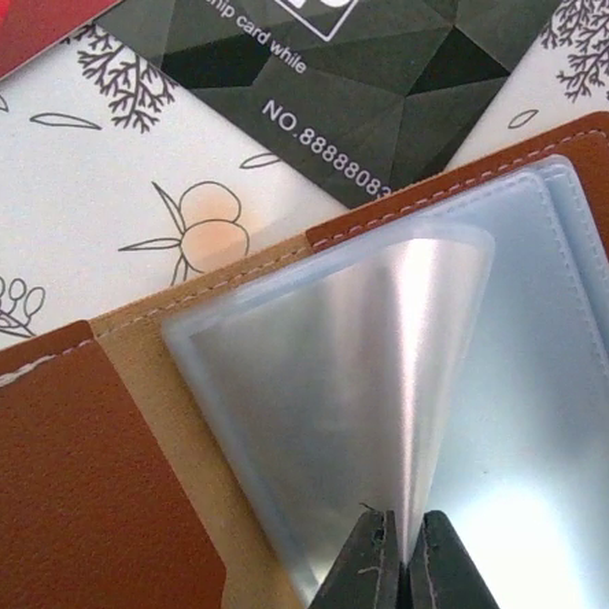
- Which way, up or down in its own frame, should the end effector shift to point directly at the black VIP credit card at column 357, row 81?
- up
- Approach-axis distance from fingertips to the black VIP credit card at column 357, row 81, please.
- around 3.4 centimetres
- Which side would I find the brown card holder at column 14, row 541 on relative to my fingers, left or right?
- left
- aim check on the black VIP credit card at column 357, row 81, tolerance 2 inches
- no
